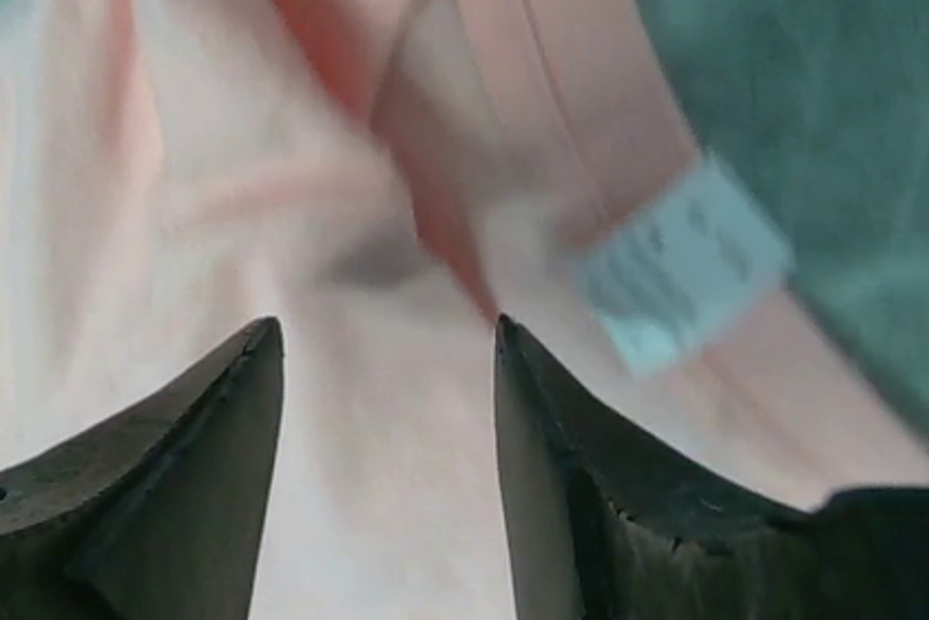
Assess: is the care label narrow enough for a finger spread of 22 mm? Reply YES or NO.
NO
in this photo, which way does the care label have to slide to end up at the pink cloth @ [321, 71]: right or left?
left
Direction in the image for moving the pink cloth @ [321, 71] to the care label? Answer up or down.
down
